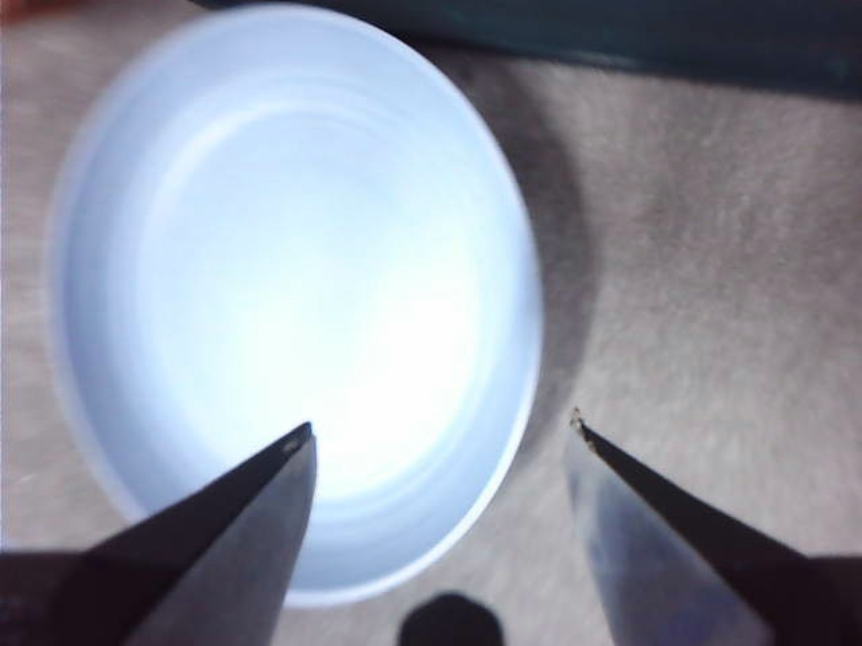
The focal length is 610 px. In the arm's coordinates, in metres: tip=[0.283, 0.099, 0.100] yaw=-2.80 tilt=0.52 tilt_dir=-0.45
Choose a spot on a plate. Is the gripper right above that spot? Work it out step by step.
Plate: at (298, 298)
Spot straight below the gripper: (524, 418)
Error right in the image: about -0.093 m
Error up in the image: about 0.037 m
Image right, in the arm's axes = (cos(yaw), sin(yaw)) = (cos(-2.80), sin(-2.80)) = (-0.942, -0.335)
Image up, in the arm's axes = (-sin(yaw), cos(yaw)) = (0.335, -0.942)
Move = error right * image right + error up * image up = -0.093 * (-0.942, -0.335) + 0.037 * (0.335, -0.942) = (0.100, -0.004) m
New position = tip + move = (0.283, 0.099) + (0.100, -0.004) = (0.383, 0.095) m
Distance to move = sqrt(0.100^2 + (-0.004)^2) = 0.100 m
Lined up (within 0.02 m)? 0.100 >= 0.02, so no
